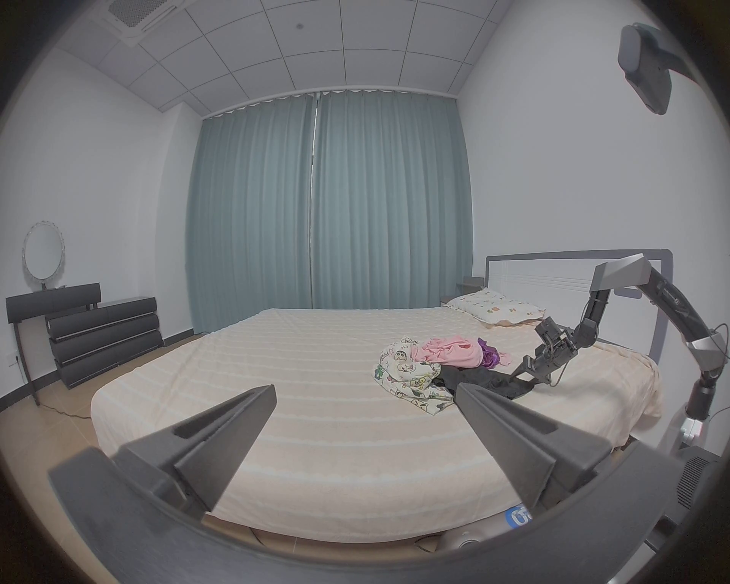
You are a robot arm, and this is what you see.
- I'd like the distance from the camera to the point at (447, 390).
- The camera sees the point at (447, 390) at a depth of 466 mm.
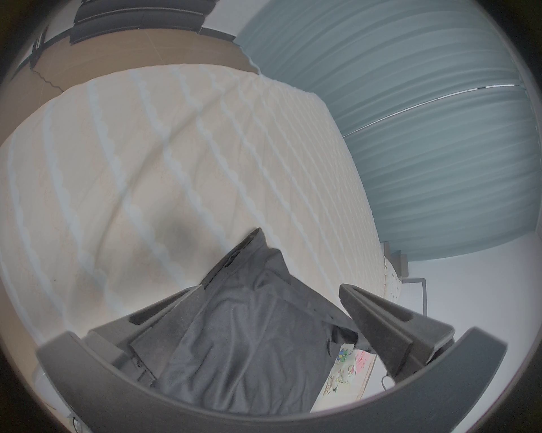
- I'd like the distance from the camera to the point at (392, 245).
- The camera sees the point at (392, 245) at a depth of 1474 mm.
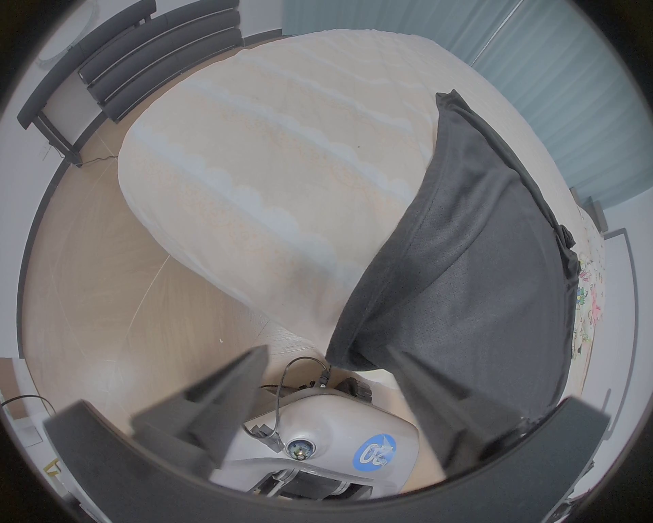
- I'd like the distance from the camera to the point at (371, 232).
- The camera sees the point at (371, 232) at a depth of 115 mm.
